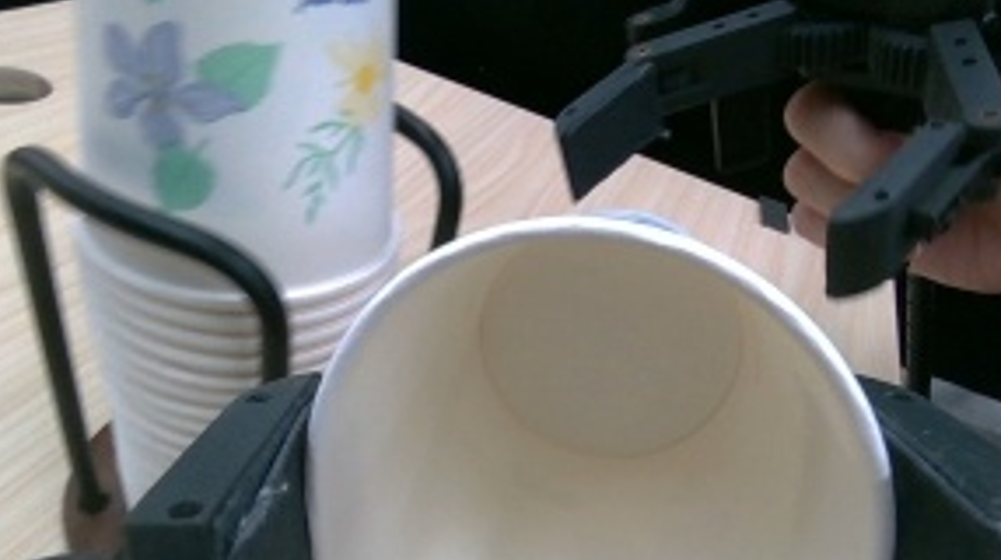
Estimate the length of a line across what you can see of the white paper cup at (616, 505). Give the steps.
Physical size ≈ 6.2 cm
Edges: (309, 505), (890, 505)
Apparent size = 890 − 309 = 581 px
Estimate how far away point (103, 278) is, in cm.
15.7
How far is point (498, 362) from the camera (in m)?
0.138
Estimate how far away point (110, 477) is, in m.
0.232
